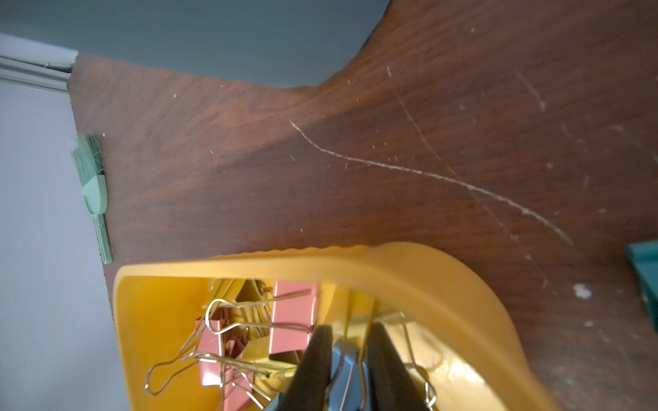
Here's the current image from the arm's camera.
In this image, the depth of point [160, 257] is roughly 273 mm.
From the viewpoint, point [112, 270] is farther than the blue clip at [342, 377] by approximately 282 mm.
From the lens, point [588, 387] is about 81 mm away.
